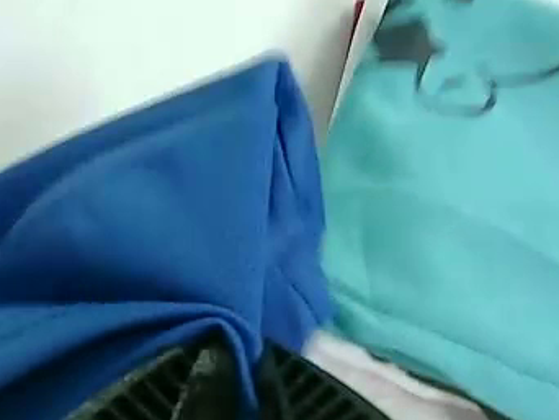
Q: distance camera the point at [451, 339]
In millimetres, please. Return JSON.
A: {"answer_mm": 190}
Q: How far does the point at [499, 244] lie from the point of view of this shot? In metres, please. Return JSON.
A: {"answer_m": 0.204}
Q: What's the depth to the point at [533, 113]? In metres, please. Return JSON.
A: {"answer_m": 0.238}
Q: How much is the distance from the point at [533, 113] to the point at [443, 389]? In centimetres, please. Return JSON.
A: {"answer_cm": 9.4}
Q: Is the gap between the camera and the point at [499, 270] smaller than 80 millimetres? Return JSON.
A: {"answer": false}
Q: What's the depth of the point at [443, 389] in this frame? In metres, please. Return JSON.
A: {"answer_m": 0.240}
